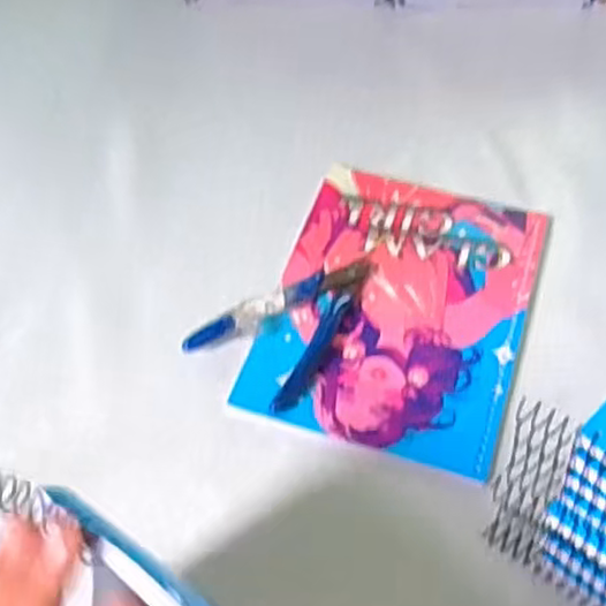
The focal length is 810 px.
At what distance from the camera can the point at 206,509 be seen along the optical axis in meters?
0.412

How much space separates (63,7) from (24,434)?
0.388 meters

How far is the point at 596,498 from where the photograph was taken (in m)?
0.335

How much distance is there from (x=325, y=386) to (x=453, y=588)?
5.12 inches

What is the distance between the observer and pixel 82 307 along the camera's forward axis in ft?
1.587

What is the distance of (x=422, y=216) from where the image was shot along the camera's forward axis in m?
0.530

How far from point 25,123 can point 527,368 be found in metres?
0.375

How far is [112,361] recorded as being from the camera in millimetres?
463

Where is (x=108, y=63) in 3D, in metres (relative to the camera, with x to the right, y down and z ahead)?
(-0.145, -0.176, 0.616)

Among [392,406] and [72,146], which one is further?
[72,146]

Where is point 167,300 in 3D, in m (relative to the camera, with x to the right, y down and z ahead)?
(-0.082, -0.001, 0.489)

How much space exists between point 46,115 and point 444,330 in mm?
316

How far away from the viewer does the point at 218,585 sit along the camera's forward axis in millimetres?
386

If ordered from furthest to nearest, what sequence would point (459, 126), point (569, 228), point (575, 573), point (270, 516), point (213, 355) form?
1. point (459, 126)
2. point (569, 228)
3. point (213, 355)
4. point (270, 516)
5. point (575, 573)

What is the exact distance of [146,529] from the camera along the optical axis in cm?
40.3

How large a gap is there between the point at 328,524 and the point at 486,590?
0.084m

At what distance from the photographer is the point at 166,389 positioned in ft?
1.491

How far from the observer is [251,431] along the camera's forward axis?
43.7 centimetres

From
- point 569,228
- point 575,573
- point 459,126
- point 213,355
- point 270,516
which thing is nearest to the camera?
point 575,573

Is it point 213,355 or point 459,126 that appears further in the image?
point 459,126

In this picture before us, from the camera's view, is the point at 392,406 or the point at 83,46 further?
the point at 83,46

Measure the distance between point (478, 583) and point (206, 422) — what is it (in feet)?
0.547

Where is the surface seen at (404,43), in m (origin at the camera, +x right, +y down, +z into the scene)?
(0.079, -0.201, 0.655)
